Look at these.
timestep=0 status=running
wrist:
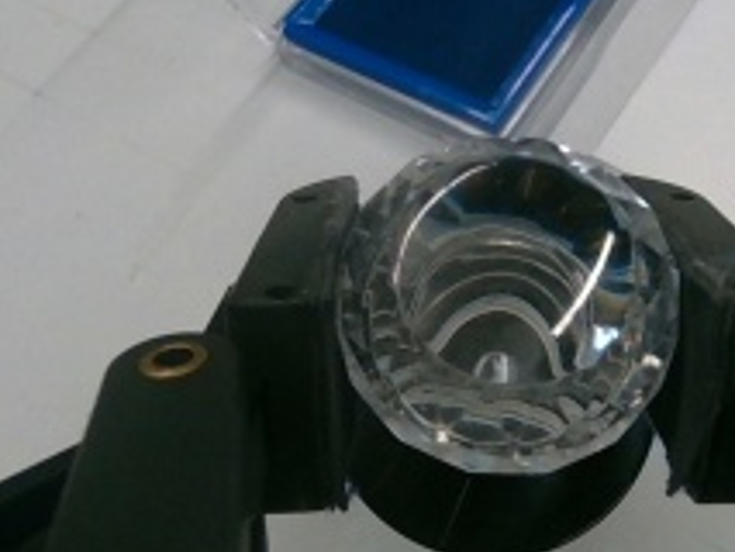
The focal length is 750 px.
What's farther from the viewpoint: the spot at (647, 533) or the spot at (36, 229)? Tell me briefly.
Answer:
It's the spot at (36, 229).
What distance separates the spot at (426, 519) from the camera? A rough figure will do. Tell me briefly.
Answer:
Its depth is about 4 inches.
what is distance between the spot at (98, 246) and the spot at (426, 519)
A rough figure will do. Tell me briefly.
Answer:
Around 7 inches.
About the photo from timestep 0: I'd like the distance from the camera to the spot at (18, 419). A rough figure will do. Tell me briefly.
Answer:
The depth is 9 inches.
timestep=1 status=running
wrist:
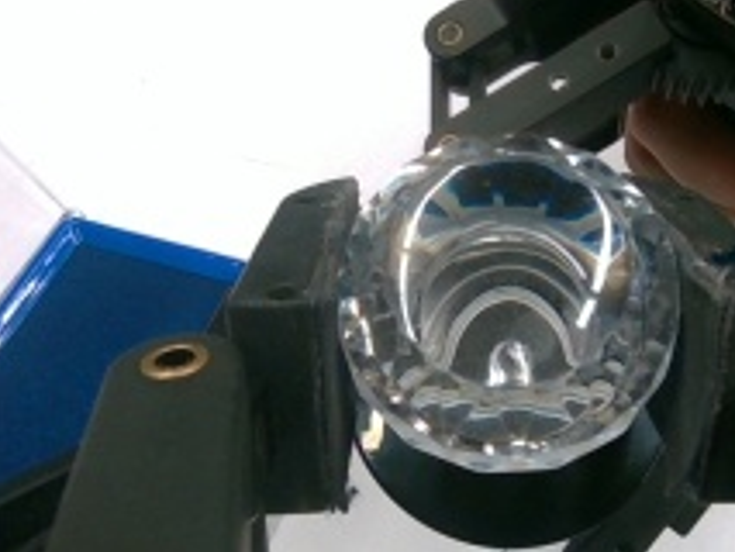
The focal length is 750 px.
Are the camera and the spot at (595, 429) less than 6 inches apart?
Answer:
Yes.
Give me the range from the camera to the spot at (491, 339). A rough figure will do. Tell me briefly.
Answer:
3 inches.
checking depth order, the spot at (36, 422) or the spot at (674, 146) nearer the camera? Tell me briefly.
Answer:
Looks like the spot at (674, 146).
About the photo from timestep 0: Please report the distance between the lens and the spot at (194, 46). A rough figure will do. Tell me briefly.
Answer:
It's roughly 11 inches from the lens.
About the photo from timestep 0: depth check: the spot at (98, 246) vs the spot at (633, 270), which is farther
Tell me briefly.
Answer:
The spot at (98, 246) is farther.
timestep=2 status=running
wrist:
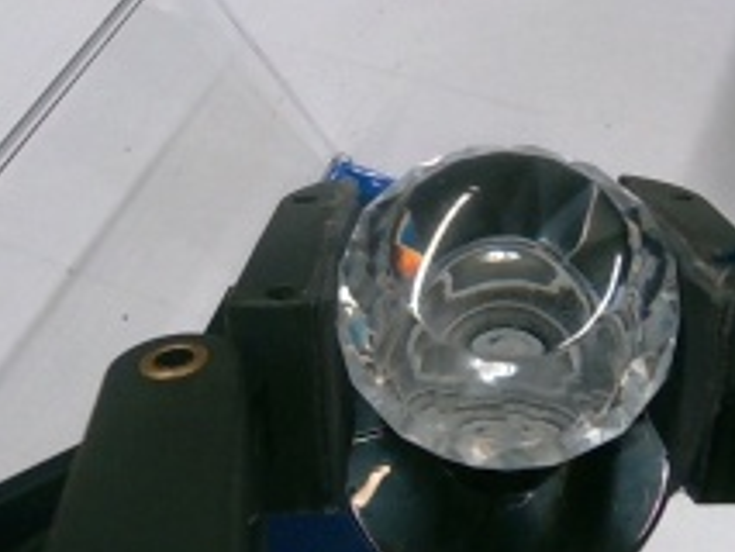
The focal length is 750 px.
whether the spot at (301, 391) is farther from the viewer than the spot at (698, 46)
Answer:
No.
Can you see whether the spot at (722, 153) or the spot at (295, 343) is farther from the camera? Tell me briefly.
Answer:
My answer is the spot at (722, 153).
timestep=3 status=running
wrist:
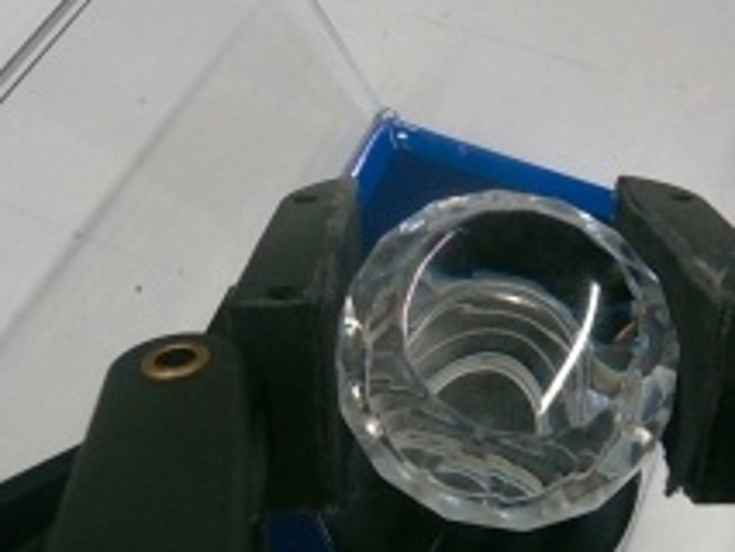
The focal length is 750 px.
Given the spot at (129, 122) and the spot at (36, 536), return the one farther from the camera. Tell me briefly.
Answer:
The spot at (129, 122) is the more distant one.
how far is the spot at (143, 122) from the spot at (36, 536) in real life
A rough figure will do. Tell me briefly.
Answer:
Estimated: 8 inches.
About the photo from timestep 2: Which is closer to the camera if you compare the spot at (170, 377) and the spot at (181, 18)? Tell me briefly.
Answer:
The spot at (170, 377), I think.
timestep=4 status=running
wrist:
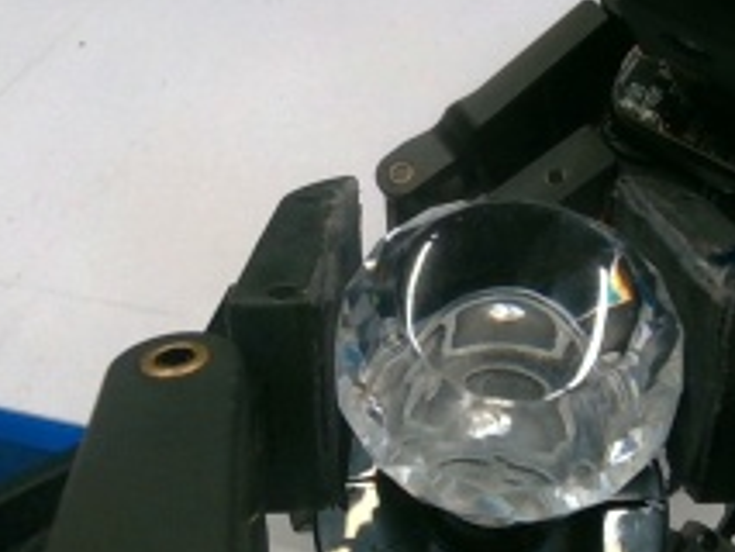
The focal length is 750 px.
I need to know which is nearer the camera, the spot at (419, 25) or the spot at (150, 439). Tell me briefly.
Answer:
The closer one is the spot at (150, 439).
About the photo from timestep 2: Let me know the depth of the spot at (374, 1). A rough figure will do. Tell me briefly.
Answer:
Around 13 inches.
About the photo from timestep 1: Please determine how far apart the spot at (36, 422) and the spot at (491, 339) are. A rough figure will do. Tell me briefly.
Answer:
Straight line: 7 inches.
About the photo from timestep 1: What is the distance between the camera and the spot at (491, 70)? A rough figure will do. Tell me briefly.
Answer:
The camera is 6 inches from the spot at (491, 70).
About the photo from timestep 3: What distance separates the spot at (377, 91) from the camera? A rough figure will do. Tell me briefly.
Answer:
10 inches.
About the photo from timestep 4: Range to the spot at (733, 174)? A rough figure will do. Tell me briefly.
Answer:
Close to 5 inches.
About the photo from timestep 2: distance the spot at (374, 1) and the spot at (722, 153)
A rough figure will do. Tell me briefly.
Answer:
6 inches or so.
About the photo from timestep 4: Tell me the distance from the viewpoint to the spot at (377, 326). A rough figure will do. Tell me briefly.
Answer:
The spot at (377, 326) sits about 3 inches away.
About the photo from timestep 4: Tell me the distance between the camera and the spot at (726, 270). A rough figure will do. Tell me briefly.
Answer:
About 3 inches from the camera.
